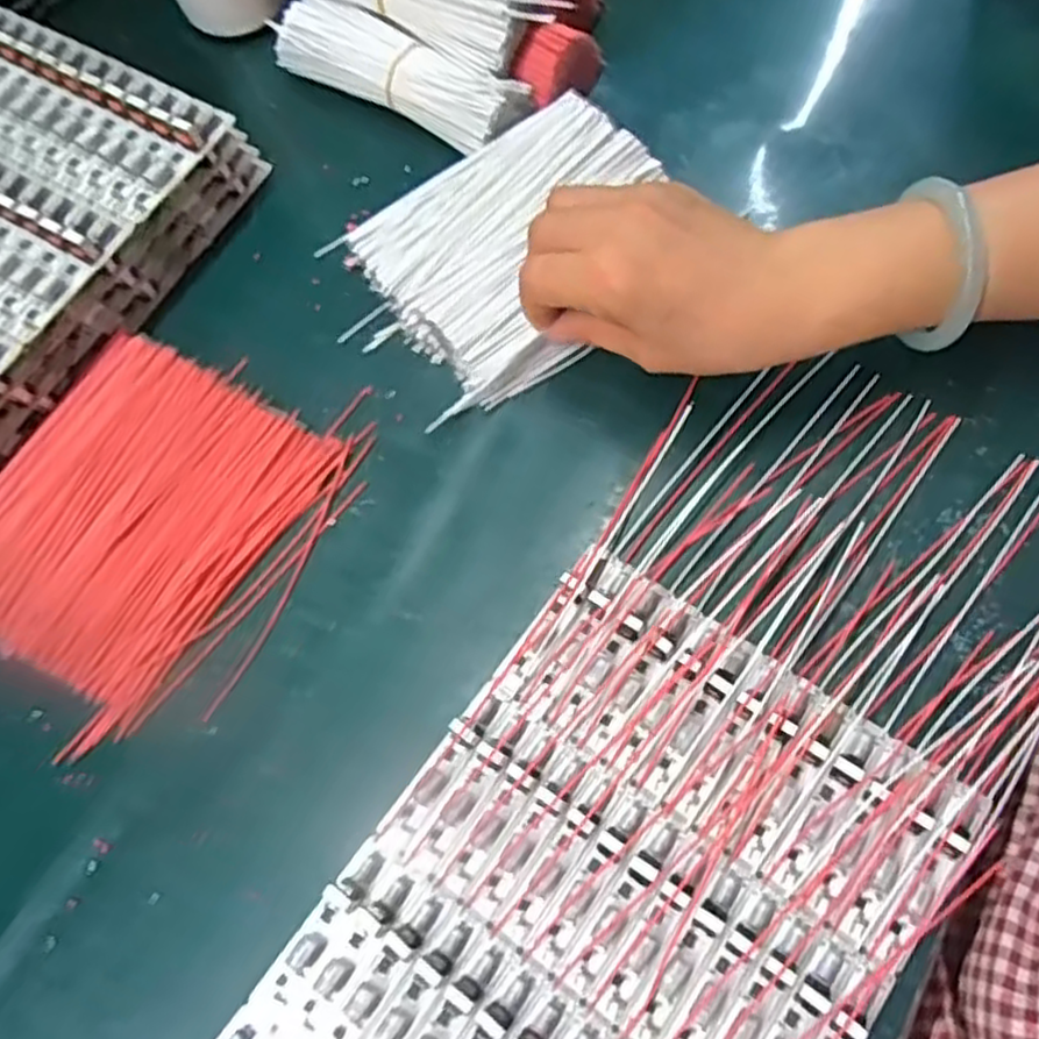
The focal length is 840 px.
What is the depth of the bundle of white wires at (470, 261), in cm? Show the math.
Edge pixels: (339, 341), (647, 148)
Physical size ≈ 18.1 cm
Size in the image = √((647 - 339)² + (341 - 148)²) = 363 px
Depth = focal length × physical size / size in the image = 840 × 18.1 / 363 = 41.9 cm
